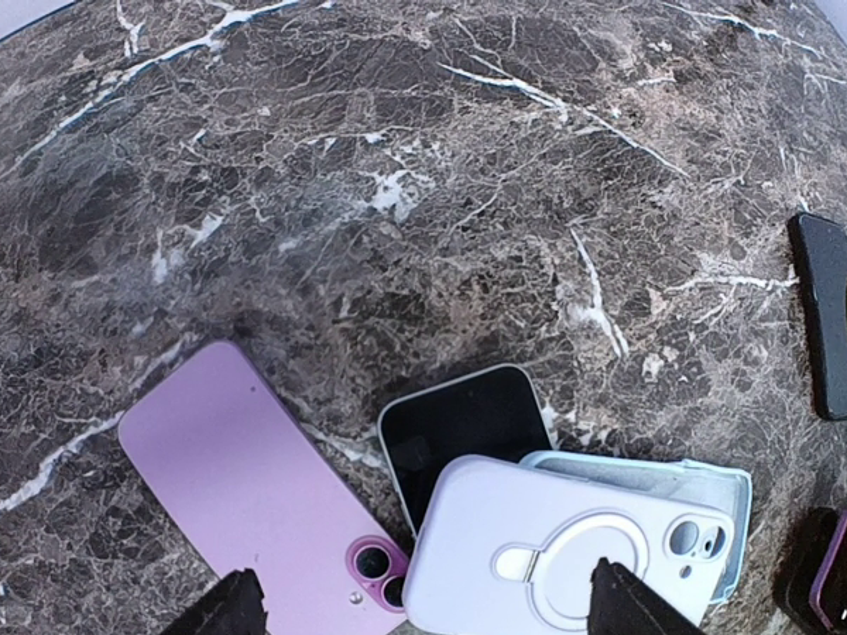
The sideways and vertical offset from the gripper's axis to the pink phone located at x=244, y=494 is 74 millimetres to the left and 47 millimetres down.
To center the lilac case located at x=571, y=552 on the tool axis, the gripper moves 60 millimetres to the right and 63 millimetres down.
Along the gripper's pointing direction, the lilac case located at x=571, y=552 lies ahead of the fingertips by 65 millimetres.
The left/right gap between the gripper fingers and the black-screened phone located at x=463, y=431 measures 17 millimetres to the right.
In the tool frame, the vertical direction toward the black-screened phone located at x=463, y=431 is down.
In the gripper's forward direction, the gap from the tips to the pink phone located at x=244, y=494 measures 81 millimetres.
